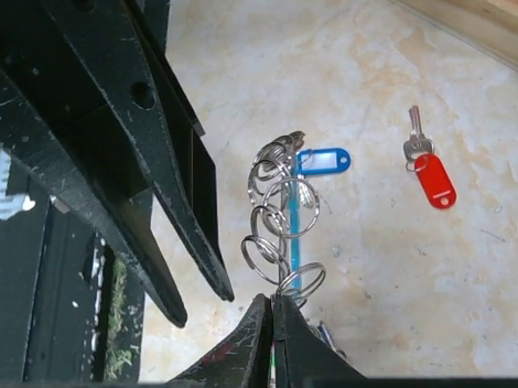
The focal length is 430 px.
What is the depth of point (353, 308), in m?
0.34
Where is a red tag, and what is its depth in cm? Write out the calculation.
Location: (440, 192)
Opposite edges: (422, 156), (448, 207)
Apparent size = √((448 - 422)² + (207 - 156)²) = 57 px
Actual size ≈ 4.7 cm
Distance from the camera = focal length · actual size / apparent size = 430 · 4.7 / 57 = 35.5 cm
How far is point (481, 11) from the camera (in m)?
0.34
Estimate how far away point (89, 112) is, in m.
0.16
